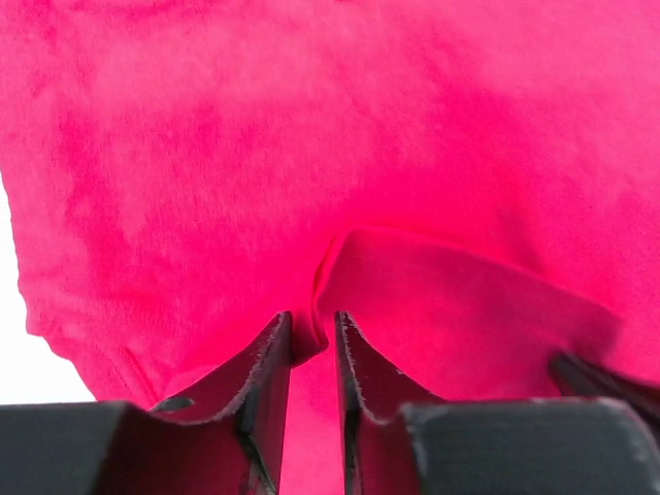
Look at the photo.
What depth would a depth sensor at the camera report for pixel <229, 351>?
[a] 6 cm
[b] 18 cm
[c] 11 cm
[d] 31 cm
b
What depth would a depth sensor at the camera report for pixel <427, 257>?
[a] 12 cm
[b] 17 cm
b
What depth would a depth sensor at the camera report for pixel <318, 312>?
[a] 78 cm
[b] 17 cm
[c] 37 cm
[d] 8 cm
b
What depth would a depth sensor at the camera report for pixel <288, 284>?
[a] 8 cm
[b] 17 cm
b
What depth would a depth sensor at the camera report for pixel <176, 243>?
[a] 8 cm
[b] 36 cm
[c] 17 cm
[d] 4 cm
c
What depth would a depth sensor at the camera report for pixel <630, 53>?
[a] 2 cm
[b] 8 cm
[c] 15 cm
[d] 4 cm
c
